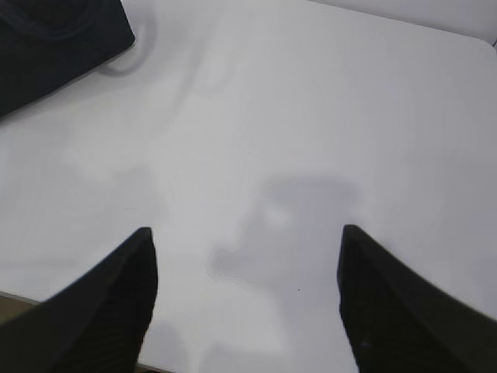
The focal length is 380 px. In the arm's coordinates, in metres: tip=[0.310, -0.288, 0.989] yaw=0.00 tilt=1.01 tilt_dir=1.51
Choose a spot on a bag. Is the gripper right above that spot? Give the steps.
Bag: pixel (76, 47)
Spot straight below the gripper: (212, 358)
Error right in the image ≈ -0.163 m
Error up in the image ≈ 0.306 m
Image right, in the arm's axes = (cos(yaw), sin(yaw)) = (cos(0.00), sin(0.00)) = (1.000, 0.000)
Image up, in the arm's axes = (-sin(yaw), cos(yaw)) = (0.000, 1.000)
Move = error right × image right + error up × image up = -0.163 × (1.000, 0.000) + 0.306 × (0.000, 1.000) = (-0.163, 0.306) m
New position = tip + move = (0.310, -0.288) + (-0.163, 0.306) = (0.147, 0.018) m
Distance to move = √((-0.163)² + 0.306²) = 0.347 m
Lined up (within 0.02 m)? 0.347 ≥ 0.02, so no
